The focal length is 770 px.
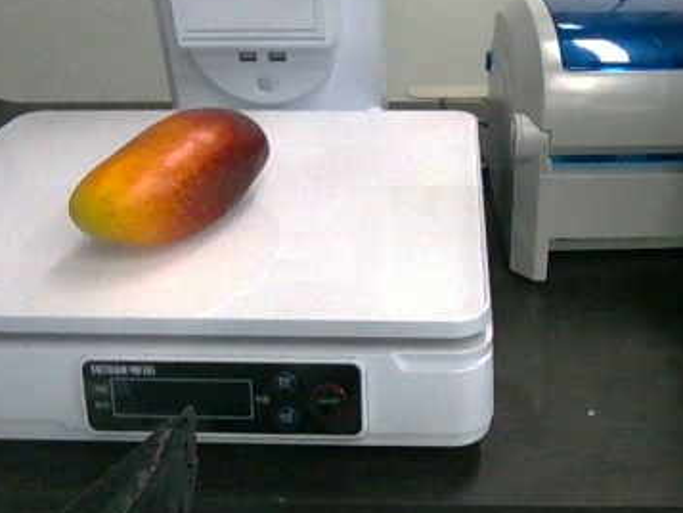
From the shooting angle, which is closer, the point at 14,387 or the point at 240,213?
the point at 14,387

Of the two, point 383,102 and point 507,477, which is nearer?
point 507,477

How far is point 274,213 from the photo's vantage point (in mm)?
450

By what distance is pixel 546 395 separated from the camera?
1.418 ft

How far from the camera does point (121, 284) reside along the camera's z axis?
0.392 m

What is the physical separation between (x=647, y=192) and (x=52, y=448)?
382mm

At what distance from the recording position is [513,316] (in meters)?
0.503

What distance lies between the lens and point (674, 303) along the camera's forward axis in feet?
1.650

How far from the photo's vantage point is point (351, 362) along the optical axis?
1.176 feet

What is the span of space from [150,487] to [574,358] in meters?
0.408

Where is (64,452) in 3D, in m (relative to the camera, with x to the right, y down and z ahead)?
(-0.140, 0.100, 0.412)

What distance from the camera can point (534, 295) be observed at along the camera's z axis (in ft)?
1.716

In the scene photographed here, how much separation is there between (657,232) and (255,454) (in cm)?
30.2

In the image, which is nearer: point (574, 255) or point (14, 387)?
point (14, 387)

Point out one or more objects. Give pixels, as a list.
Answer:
- scale [324, 249]

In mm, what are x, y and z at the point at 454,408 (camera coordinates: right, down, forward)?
(54, 73, 366)

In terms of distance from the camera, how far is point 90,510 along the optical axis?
0.275 feet

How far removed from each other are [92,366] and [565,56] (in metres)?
0.325
